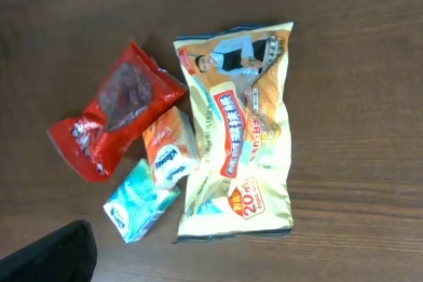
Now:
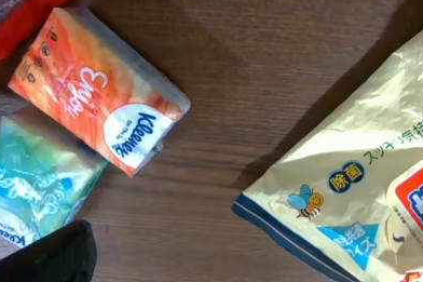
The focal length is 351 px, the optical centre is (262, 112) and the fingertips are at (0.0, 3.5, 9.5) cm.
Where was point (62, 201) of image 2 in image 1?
[149, 207]
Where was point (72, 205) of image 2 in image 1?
[153, 209]
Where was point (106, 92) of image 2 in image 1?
[167, 137]
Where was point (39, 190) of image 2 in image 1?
[141, 199]
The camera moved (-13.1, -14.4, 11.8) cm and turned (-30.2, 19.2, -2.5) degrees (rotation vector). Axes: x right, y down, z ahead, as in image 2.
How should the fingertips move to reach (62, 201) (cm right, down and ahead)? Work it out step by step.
In image 1: (149, 207)
Lens distortion: small
With the camera's turn undone = (149, 207) rotated by (30.2, -19.2, 2.5) degrees = (-6, 6)
Parallax in y = 6 - 201 = -195 px
Pixels from centre = 6 - 112 = -106 px
Depth = (focal length * move down - pixels from centre * move ahead) / parallax = (351 * (-14.4) - (-106) * 11.8) / (-195) = (-5054.4 - (-1250.8)) / (-195) = -3803.6 / (-195) = 19.5 cm
Right of the camera = (x - centre x) * depth / focal length = (62 - 262) * 19.5 / 351 = -11.1 cm
Down from the camera = (y - centre y) * depth / focal length = (201 - 112) * 19.5 / 351 = 4.9 cm
Offset = (right, down, depth) - fingertips = (-11.1, 4.9, 19.5) - (0.0, 3.5, 9.5) = (-11.1, 1.4, 10.0) cm
Between the fingers? no
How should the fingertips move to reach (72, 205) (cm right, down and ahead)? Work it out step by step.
In image 1: (153, 209)
Lens distortion: small
With the camera's turn undone = (153, 209) rotated by (30.2, -19.2, 2.5) degrees = (0, 9)
Parallax in y = 9 - 205 = -196 px
Pixels from centre = 9 - 112 = -103 px
Depth = (focal length * move down - pixels from centre * move ahead) / parallax = (351 * (-14.4) - (-103) * 11.8) / (-196) = (-5054.4 - (-1215.4)) / (-196) = -3839 / (-196) = 19.6 cm
Right of the camera = (x - centre x) * depth / focal length = (72 - 262) * 19.6 / 351 = -10.6 cm
Down from the camera = (y - centre y) * depth / focal length = (205 - 112) * 19.6 / 351 = 5.2 cm
Offset = (right, down, depth) - fingertips = (-10.6, 5.2, 19.6) - (0.0, 3.5, 9.5) = (-10.6, 1.7, 10.1) cm
Between the fingers? no
